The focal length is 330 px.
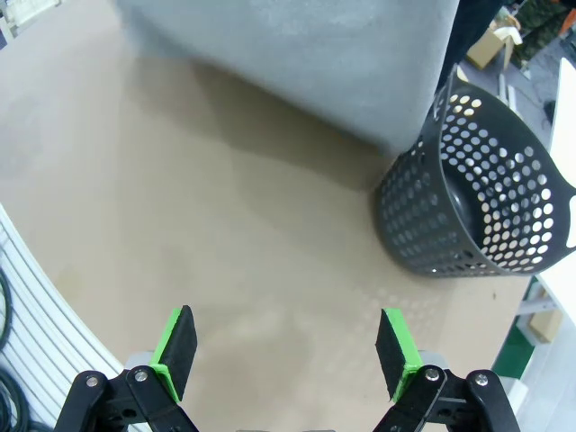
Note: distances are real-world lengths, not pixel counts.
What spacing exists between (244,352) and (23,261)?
1.164ft

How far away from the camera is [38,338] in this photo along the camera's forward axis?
34.9 cm

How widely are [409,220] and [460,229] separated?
0.094 metres

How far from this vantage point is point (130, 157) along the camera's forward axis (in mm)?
443

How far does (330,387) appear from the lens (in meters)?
0.410

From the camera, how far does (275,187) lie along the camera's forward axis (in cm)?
47.5

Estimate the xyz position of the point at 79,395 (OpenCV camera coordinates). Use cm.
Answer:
(-6.1, 5.0, 7.1)

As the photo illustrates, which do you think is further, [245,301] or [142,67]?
[142,67]

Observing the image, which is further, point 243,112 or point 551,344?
point 551,344

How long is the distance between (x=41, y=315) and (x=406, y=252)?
1.742ft

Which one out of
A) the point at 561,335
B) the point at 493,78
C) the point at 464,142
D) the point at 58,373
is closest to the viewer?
the point at 58,373

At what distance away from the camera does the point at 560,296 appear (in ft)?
1.766

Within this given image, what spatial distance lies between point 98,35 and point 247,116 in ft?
1.243

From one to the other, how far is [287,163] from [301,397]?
340 mm

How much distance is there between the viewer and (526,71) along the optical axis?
2113 mm

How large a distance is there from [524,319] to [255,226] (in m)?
1.383

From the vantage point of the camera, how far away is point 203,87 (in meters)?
0.501

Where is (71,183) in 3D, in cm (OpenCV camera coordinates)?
(-32.8, -6.3, 41.4)

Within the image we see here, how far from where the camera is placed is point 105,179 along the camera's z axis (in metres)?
0.427

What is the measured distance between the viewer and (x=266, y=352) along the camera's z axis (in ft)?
1.339

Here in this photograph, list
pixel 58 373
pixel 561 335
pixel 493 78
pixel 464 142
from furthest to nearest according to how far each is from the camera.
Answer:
pixel 493 78, pixel 561 335, pixel 464 142, pixel 58 373

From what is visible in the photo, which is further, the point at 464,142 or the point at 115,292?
the point at 464,142

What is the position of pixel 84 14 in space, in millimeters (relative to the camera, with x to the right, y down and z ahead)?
(-452, -464, 507)
